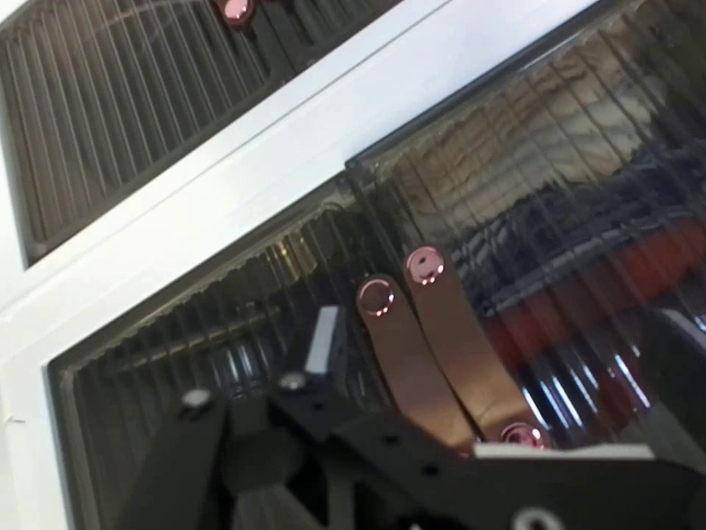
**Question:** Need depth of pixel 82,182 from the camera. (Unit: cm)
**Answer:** 33.8 centimeters.

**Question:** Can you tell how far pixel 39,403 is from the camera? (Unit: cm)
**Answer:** 30.0 centimeters.

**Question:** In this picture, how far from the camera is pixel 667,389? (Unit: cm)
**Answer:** 14.0 centimeters.

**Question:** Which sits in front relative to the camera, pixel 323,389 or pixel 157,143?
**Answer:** Pixel 323,389.

